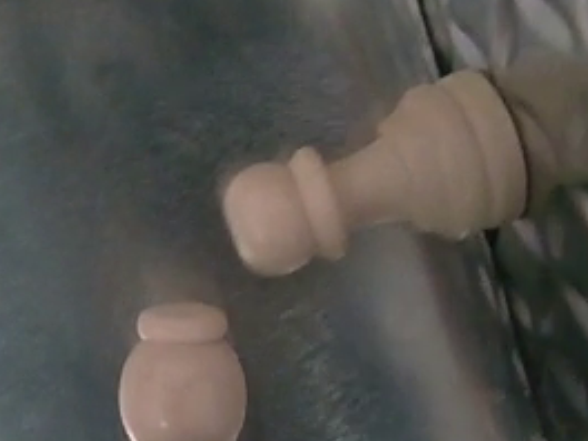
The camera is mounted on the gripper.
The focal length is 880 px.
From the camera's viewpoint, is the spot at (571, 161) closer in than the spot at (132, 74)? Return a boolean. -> true
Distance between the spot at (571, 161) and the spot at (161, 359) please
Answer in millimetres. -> roughly 41 mm
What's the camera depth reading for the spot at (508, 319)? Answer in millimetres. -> roughly 103 mm
